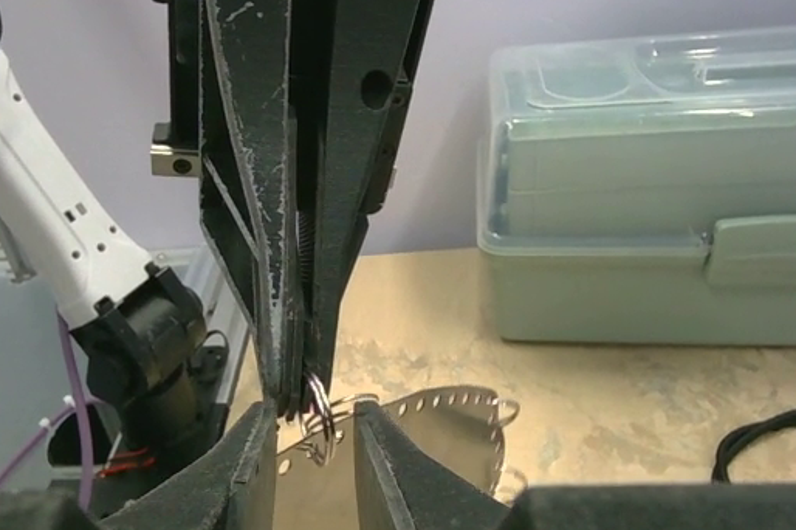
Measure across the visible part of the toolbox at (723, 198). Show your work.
Real size ≈ 26.3 cm
Endpoints: (723, 33), (723, 343)
Size in pixels = 343 − 33 = 310 px
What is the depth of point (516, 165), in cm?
51.4
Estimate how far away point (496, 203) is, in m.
0.55
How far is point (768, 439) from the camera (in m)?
0.48
